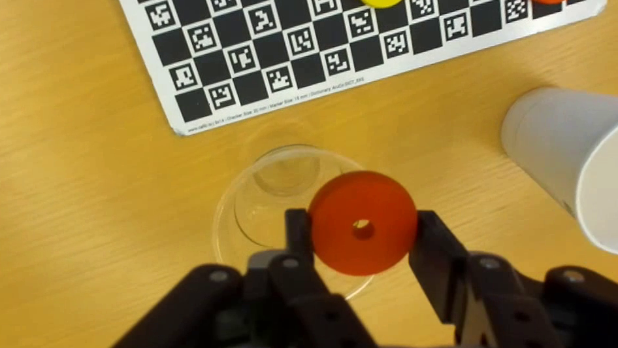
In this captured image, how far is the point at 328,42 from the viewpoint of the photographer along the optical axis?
313 mm

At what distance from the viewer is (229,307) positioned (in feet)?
0.367

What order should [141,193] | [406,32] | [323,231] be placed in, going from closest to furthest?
1. [323,231]
2. [406,32]
3. [141,193]

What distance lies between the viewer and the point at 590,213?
0.270m

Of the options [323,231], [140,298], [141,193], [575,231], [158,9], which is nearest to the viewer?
[323,231]

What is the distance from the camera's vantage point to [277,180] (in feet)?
1.107

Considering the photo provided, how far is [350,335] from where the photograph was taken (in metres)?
0.092

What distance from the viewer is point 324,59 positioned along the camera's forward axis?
31.8cm

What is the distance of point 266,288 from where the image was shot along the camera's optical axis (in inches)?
4.83

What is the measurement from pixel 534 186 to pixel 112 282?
33.9 cm

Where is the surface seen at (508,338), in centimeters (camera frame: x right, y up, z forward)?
(3.8, -3.1, 9.4)

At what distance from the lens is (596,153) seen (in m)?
0.260

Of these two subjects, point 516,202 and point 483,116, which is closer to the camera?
point 483,116

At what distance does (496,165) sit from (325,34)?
0.544 feet

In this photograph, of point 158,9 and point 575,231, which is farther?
point 575,231

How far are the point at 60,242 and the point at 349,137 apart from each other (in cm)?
23.1

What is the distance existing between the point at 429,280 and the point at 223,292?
0.073 metres

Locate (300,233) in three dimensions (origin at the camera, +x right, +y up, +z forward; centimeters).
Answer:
(-0.3, -1.8, 14.6)

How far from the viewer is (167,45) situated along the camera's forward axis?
0.983 ft

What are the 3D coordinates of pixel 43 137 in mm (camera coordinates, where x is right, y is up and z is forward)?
(-184, 25, 320)

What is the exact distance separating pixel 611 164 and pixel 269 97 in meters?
0.200

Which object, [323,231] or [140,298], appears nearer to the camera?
[323,231]

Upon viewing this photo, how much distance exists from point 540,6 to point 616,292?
25.9cm
